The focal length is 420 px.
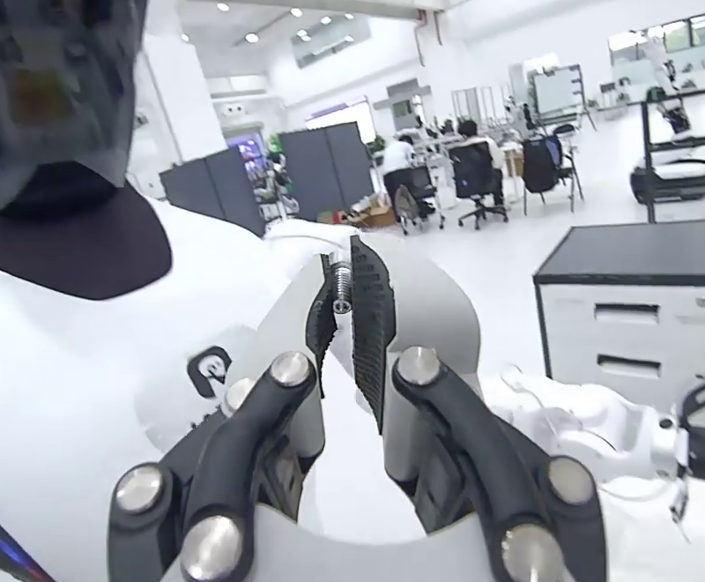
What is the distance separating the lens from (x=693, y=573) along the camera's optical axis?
0.504 metres

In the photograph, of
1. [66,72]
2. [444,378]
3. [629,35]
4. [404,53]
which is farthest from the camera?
[404,53]

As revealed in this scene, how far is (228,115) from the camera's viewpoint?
6.501 metres

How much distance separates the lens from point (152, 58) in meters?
4.913

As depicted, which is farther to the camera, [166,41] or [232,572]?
[166,41]

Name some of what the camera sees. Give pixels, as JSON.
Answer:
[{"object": "small metal bolt", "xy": [339, 282]}]

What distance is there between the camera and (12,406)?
9.81 inches

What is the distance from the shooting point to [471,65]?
726.5 centimetres

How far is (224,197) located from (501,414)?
4.154 metres

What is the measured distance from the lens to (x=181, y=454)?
80mm

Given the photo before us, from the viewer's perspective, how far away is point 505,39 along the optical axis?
6.911 m

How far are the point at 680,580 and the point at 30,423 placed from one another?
0.710m

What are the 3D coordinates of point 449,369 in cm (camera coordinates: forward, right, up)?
(8.7, 1.9, -1.6)

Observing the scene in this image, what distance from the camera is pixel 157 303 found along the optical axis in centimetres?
30.1

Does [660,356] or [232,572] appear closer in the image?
[232,572]

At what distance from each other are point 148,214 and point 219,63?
733.3 centimetres

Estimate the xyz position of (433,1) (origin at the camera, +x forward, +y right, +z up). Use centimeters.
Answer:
(705.5, 135.6, 514.5)

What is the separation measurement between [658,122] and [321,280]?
4.073m
